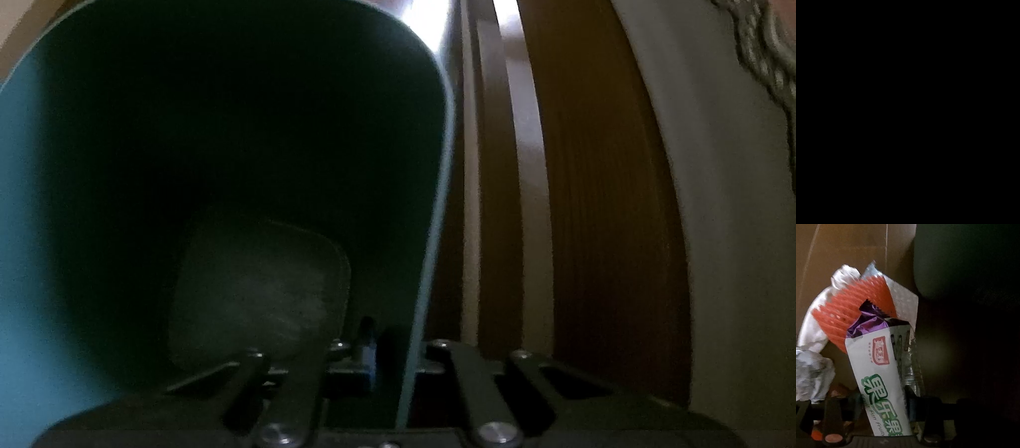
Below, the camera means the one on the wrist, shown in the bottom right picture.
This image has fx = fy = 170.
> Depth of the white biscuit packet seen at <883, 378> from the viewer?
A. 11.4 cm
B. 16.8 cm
A
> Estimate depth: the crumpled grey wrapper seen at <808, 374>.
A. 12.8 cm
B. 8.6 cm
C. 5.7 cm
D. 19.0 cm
D
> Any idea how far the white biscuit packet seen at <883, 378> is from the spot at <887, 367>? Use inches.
0.4 in
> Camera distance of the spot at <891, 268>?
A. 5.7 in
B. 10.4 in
B
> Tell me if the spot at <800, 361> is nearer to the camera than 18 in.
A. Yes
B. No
A
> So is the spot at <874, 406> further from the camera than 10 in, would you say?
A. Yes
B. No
B
